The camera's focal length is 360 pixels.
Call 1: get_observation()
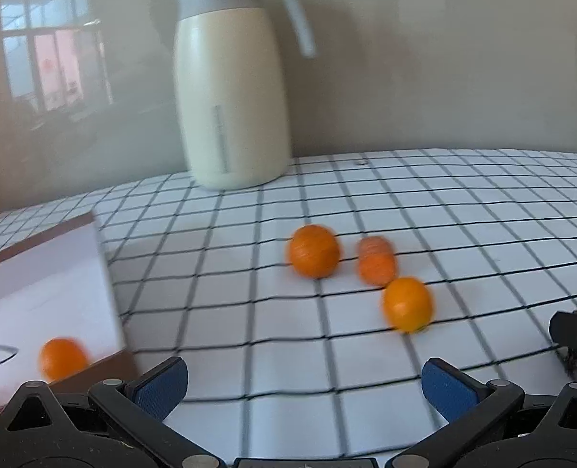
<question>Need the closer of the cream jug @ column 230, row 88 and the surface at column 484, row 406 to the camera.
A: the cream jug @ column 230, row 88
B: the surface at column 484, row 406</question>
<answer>B</answer>
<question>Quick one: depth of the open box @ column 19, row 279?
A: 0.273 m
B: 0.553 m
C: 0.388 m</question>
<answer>A</answer>
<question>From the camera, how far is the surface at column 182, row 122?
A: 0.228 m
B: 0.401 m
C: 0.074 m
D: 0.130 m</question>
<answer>B</answer>
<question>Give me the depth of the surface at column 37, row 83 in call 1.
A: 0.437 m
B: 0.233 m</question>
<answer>A</answer>
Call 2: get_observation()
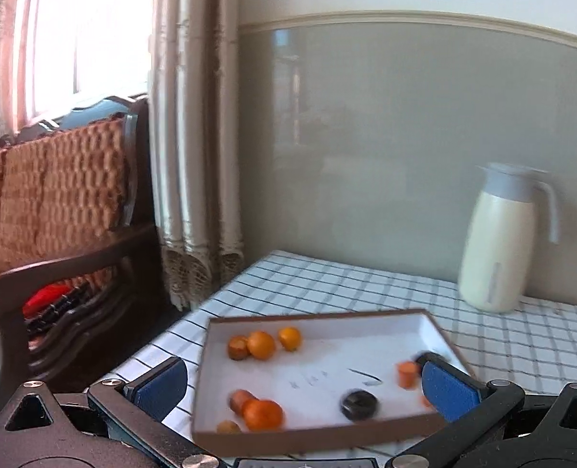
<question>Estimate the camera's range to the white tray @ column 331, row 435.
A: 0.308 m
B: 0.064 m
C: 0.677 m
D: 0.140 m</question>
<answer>A</answer>
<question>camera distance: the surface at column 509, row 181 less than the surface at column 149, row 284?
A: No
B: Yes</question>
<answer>B</answer>
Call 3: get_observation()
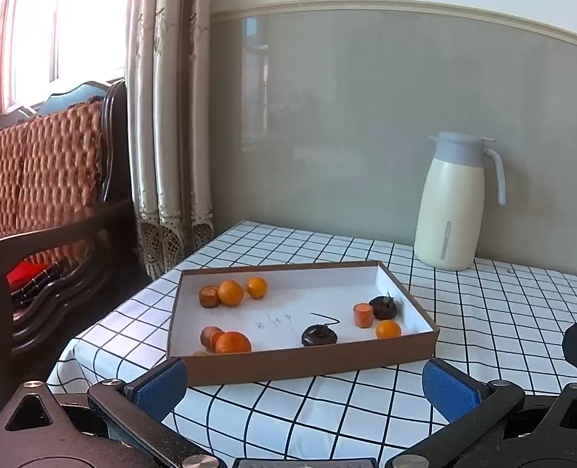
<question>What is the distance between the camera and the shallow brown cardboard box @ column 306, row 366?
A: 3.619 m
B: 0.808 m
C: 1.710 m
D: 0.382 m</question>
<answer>D</answer>
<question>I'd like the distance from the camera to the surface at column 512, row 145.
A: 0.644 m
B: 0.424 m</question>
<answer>A</answer>
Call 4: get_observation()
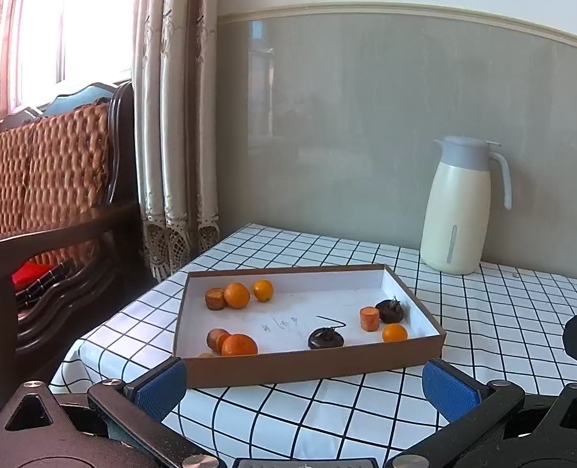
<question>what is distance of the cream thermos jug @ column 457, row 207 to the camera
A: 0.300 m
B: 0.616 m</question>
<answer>B</answer>
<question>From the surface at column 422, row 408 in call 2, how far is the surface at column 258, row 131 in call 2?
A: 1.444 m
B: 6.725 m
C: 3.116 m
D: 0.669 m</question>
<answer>D</answer>
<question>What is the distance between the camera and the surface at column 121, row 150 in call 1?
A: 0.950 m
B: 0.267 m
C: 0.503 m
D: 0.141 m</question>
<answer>C</answer>
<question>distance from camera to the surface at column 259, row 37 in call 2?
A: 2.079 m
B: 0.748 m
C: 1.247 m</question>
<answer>B</answer>
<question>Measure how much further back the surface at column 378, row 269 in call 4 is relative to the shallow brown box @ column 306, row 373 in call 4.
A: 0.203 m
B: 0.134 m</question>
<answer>A</answer>
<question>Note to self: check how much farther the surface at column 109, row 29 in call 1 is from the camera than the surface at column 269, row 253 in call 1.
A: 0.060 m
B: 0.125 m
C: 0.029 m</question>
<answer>B</answer>
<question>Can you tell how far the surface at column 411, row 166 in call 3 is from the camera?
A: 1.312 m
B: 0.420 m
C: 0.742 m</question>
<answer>C</answer>
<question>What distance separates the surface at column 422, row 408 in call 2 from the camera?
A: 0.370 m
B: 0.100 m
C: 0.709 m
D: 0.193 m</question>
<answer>A</answer>
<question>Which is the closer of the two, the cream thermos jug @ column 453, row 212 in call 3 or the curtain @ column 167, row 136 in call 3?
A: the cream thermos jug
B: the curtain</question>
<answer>A</answer>
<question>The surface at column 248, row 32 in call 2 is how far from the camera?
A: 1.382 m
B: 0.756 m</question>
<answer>B</answer>
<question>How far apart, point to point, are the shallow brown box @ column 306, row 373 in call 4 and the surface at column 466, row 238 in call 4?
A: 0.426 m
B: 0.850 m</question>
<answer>A</answer>
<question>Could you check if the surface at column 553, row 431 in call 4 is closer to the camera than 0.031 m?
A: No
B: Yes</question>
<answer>A</answer>
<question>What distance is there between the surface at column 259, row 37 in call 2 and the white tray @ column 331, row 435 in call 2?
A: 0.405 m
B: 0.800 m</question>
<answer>B</answer>
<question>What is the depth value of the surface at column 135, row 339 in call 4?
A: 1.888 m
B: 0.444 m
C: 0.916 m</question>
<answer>B</answer>
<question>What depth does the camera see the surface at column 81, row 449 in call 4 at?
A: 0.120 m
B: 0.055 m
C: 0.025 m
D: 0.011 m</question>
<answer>B</answer>
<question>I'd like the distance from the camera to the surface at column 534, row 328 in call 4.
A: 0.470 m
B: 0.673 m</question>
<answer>A</answer>
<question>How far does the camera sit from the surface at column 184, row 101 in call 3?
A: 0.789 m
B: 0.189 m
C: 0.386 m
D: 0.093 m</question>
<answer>A</answer>
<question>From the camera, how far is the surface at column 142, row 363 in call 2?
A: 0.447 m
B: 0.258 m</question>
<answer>A</answer>
